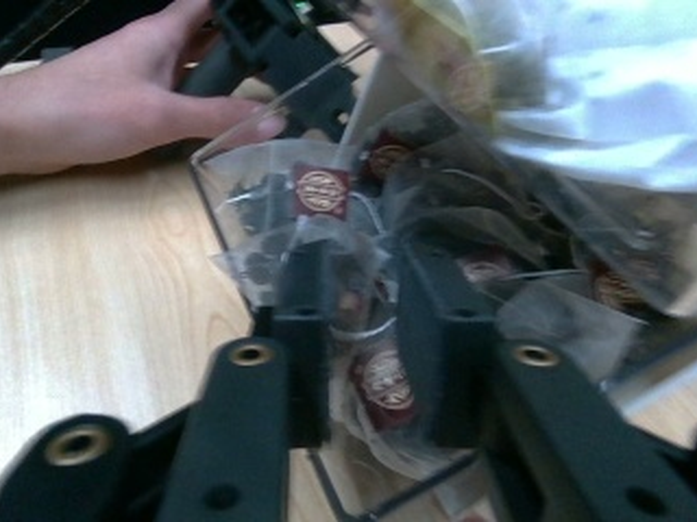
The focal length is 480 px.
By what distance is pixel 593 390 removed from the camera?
65 mm

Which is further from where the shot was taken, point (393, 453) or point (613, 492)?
point (393, 453)

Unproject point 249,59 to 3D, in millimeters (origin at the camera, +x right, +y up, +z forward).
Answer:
(-47, 95, 219)

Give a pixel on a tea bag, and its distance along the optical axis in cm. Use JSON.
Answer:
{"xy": [384, 386], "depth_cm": 10.4}

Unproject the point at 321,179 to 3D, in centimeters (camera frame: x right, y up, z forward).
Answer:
(-1.0, 2.9, 16.7)

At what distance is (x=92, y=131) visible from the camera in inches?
8.54

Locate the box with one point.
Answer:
(208, 190)

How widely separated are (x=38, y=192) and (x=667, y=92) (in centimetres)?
27.9

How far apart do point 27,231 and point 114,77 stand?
90 millimetres

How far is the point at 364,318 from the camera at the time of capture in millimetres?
119

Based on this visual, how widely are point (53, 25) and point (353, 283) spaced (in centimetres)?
23.6

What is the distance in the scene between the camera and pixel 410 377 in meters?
0.094

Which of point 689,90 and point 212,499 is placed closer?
point 212,499

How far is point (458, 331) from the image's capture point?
0.076m

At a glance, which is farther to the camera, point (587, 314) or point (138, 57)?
point (138, 57)

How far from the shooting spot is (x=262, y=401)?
6.1 cm

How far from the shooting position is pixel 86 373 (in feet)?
0.618

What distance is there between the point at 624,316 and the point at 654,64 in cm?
5.3

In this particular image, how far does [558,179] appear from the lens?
0.086 m
